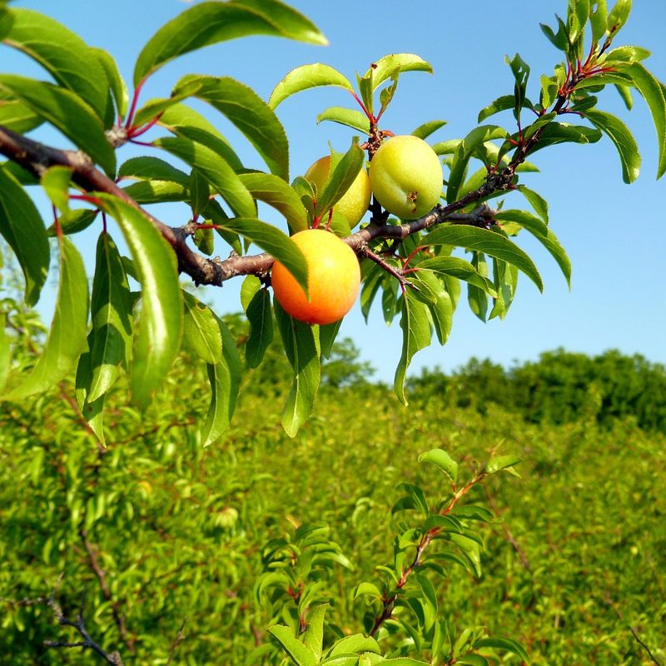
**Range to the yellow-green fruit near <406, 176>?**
Somewhere near 32.6 cm.

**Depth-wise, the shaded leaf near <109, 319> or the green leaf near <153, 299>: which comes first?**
The green leaf, it seems.

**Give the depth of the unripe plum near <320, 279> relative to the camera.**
I'd say 28.4 cm.

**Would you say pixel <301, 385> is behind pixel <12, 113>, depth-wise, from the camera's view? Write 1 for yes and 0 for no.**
1

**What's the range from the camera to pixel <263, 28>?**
22.9 cm or so.

